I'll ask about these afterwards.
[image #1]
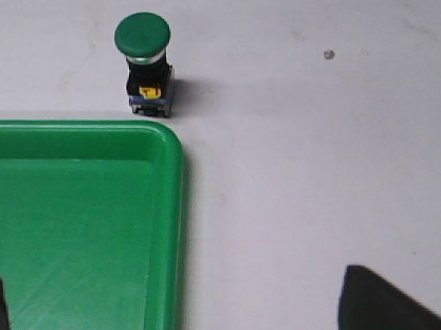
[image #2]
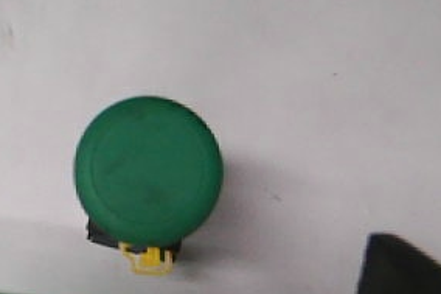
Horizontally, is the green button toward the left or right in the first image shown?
Left.
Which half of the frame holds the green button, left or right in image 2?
Left.
